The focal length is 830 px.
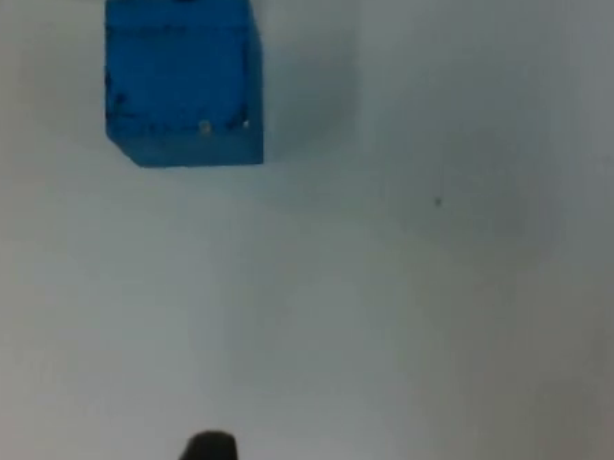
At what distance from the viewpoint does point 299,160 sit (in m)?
0.329

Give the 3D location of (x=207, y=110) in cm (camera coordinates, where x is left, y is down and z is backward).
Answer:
(3.4, -4.1, -28.3)

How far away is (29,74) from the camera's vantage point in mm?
340

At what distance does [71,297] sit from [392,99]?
14.8 cm

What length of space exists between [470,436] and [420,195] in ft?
0.303

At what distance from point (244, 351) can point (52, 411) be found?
78 millimetres

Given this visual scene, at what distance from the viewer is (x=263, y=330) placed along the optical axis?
31.8cm

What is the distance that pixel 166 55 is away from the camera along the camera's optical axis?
288mm

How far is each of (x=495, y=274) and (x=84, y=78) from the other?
7.09 inches

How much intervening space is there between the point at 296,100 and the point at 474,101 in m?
0.069

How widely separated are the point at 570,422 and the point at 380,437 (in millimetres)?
69

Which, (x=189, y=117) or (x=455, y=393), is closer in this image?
(x=189, y=117)

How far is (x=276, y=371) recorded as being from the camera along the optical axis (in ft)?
1.035

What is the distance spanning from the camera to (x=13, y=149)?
0.335 m

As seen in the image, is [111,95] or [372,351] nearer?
[111,95]

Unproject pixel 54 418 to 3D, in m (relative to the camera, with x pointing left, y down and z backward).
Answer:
(0.097, 0.073, -0.316)

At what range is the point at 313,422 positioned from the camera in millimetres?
312

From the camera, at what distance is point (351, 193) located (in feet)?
1.069

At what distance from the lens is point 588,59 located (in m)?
0.330

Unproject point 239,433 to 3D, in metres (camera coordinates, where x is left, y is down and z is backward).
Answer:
(0.026, 0.077, -0.312)

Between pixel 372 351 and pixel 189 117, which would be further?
pixel 372 351
